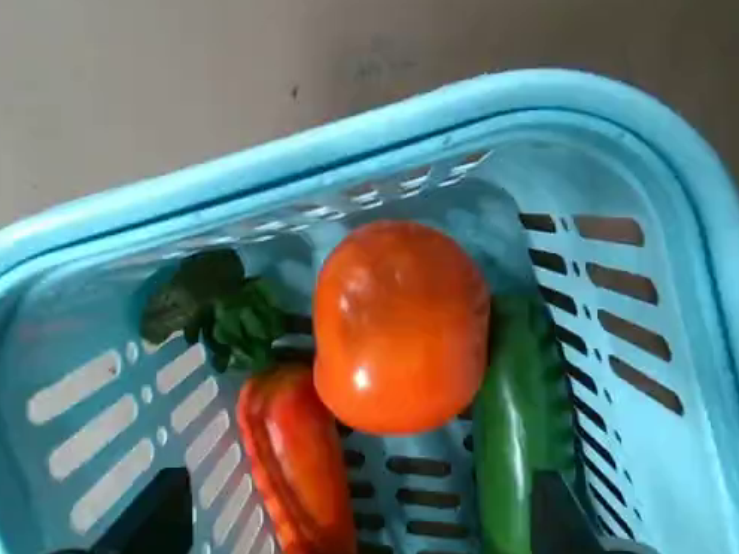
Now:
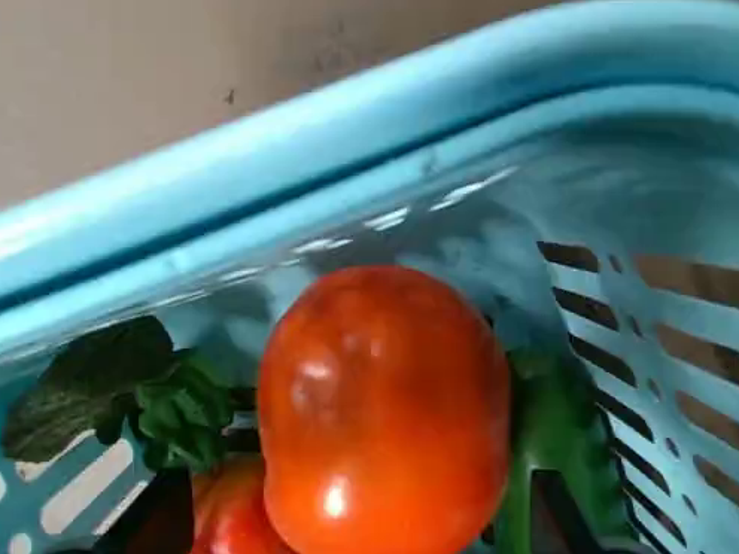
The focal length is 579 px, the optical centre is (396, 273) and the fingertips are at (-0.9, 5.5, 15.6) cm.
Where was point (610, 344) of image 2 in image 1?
[562, 286]
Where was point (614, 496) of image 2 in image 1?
[563, 407]
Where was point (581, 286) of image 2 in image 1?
[545, 245]
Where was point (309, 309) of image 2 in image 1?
[353, 245]
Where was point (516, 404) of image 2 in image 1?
[493, 327]
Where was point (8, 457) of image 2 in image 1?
[139, 334]
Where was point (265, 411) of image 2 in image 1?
[319, 313]
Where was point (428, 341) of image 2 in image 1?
[434, 272]
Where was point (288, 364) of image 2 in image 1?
[337, 280]
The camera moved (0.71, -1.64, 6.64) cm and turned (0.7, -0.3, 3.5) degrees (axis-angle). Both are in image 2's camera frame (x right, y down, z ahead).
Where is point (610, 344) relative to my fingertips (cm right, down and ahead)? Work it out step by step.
Match in image 1: (562, 286)
Lens distortion: small
With the camera's turn undone = (562, 286) rotated by (-0.7, 0.3, -3.5) degrees = (566, 283)
Parallax in y = 283 - 344 = -61 px
Pixels from centre = 283 - 273 = 10 px
Depth = (focal length * move down - pixels from centre * move ahead) / parallax = (579 * (-1.64) - 10 * 6.64) / (-61) = (-949.56 - 66.4) / (-61) = -1015.96 / (-61) = 16.7 cm
Right of the camera = (x - centre x) * depth / focal length = (610 - 396) * 16.7 / 579 = 6.2 cm
Down from the camera = (y - centre y) * depth / focal length = (344 - 273) * 16.7 / 579 = 2.0 cm
Offset = (right, down, depth) - fingertips = (6.2, 2.0, 16.7) - (-0.9, 5.5, 15.6) = (7.1, -3.5, 1.1) cm
Would the fingertips close on that exact spot? no
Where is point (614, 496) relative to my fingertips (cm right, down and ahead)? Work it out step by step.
Match in image 1: (563, 407)
Lens distortion: small
With the camera's turn undone = (563, 407) rotated by (-0.7, 0.3, -3.5) degrees = (575, 404)
Parallax in y = 404 - 496 = -92 px
Pixels from centre = 404 - 273 = 131 px
Depth = (focal length * move down - pixels from centre * move ahead) / parallax = (579 * (-1.64) - 131 * 6.64) / (-92) = (-949.56 - 869.84) / (-92) = -1819.4 / (-92) = 19.8 cm
Right of the camera = (x - centre x) * depth / focal length = (614 - 396) * 19.8 / 579 = 7.5 cm
Down from the camera = (y - centre y) * depth / focal length = (496 - 273) * 19.8 / 579 = 7.6 cm
Offset = (right, down, depth) - fingertips = (7.5, 7.6, 19.8) - (-0.9, 5.5, 15.6) = (8.4, 2.1, 4.2) cm
Would the fingertips close on that exact spot? no
